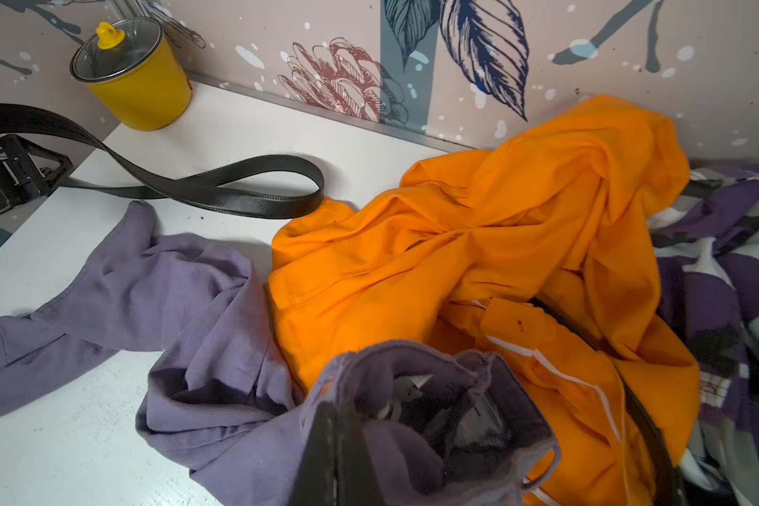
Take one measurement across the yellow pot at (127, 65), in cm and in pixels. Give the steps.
Physical span ≈ 15.4 cm
Opposite edges: (106, 105), (166, 41)
Span in the image = sqrt((166 - 106)^2 + (105 - 41)^2) = 88 px
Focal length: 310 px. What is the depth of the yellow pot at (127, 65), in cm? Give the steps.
Distance from the camera = focal length * physical span / span in the image = 310 * 15.4 / 88 = 54.2 cm
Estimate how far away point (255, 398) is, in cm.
35.0
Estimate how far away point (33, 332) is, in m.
0.441
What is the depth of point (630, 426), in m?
0.278
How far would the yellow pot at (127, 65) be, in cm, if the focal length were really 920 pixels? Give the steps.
Distance from the camera = focal length * physical span / span in the image = 920 * 15.4 / 88 = 161.0 cm
